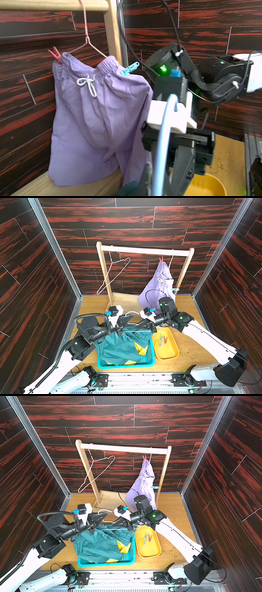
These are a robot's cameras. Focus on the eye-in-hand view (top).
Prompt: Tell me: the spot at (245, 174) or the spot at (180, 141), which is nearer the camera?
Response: spot at (180, 141)

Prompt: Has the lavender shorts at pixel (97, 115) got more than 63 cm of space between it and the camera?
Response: No.

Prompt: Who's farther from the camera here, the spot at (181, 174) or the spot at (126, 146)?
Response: spot at (126, 146)

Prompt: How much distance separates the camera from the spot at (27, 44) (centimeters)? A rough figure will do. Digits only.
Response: 51

